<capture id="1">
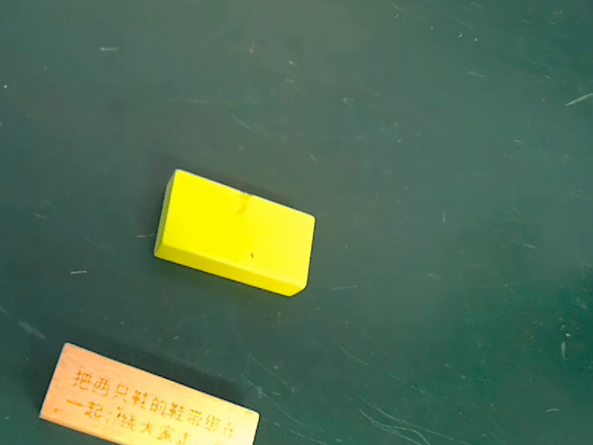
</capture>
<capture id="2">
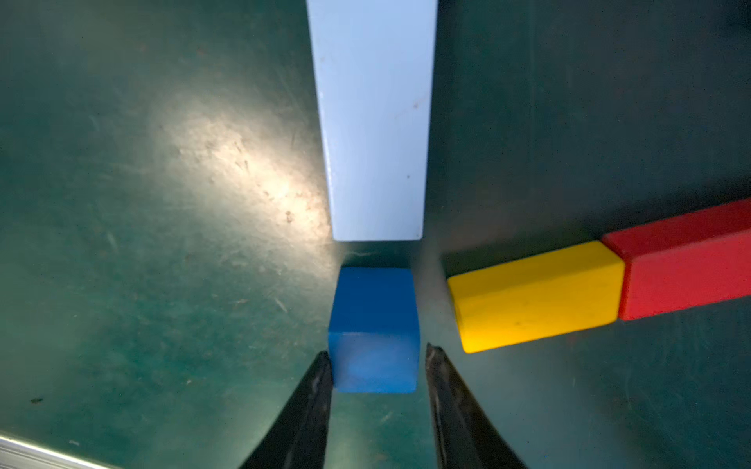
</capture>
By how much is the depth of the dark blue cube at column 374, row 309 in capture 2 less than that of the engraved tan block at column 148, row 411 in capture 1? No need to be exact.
10 centimetres.

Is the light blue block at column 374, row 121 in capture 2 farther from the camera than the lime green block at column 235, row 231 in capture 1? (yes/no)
No.

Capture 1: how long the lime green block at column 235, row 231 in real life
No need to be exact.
6 centimetres.

